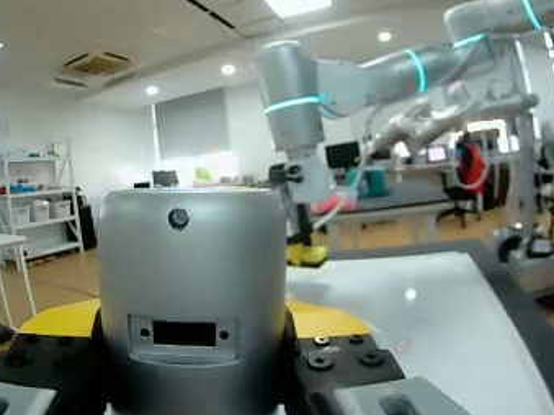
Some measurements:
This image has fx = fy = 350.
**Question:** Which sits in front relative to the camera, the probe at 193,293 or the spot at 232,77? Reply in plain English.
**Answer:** Checking the probe at 193,293 against the spot at 232,77, the one with less depth is the probe at 193,293.

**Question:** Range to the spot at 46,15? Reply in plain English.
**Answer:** The spot at 46,15 appears at a camera distance of 225 centimetres.

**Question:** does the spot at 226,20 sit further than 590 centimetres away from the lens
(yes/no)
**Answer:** No

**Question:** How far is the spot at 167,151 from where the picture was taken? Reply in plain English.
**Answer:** The camera's distance to the spot at 167,151 comes out to 556 centimetres.

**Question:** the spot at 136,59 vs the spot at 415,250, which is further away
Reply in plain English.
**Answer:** Of the spot at 136,59 and the spot at 415,250, the more remote from the camera is the spot at 136,59.

